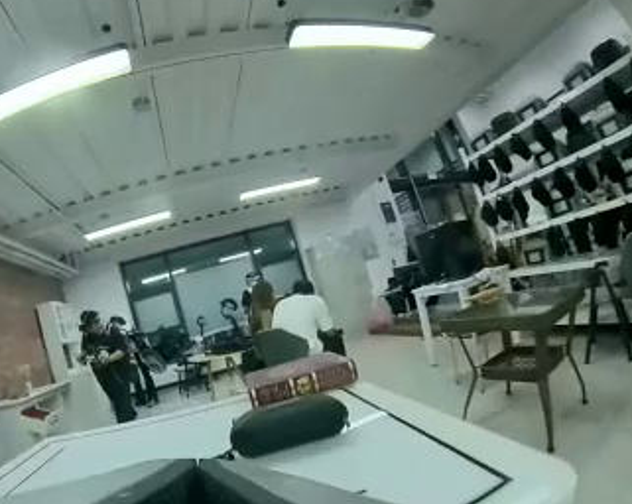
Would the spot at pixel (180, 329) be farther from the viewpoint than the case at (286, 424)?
Yes
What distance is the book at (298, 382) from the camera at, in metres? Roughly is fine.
0.56 metres
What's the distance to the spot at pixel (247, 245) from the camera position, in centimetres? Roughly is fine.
431 centimetres
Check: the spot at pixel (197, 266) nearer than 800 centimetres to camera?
Yes
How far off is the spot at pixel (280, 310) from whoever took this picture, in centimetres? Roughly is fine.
240 centimetres
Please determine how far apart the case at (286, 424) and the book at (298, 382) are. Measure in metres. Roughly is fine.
0.20 metres
